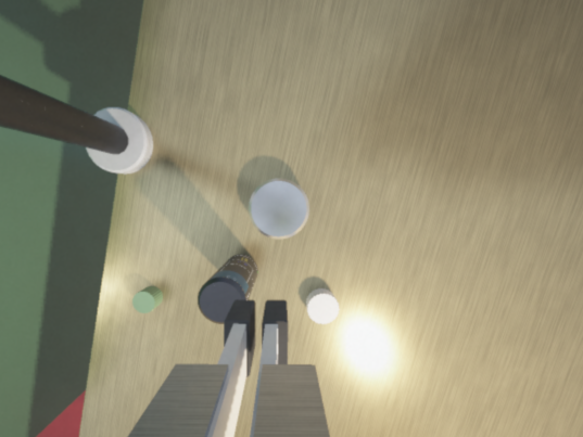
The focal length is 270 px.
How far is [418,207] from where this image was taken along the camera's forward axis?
412mm

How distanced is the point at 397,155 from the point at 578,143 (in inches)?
10.18

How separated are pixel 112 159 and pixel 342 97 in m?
0.341

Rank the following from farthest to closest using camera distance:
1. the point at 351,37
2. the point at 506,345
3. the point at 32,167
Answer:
the point at 32,167, the point at 506,345, the point at 351,37

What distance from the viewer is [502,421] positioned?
17.22 inches

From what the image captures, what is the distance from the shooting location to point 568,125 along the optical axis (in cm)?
41.0

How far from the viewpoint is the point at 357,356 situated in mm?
425

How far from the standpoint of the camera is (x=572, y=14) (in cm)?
40.1

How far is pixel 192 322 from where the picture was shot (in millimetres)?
416

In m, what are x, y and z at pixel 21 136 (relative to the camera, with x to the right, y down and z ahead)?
(-0.514, -0.155, 0.502)

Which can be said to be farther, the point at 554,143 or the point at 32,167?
the point at 32,167

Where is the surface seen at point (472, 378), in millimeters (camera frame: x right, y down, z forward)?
(293, 262, 432)

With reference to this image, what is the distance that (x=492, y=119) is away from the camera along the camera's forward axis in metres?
0.407

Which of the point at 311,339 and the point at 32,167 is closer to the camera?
the point at 311,339

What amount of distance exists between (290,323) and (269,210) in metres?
0.187

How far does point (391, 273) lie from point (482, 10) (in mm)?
387

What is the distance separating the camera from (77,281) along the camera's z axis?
2.358ft
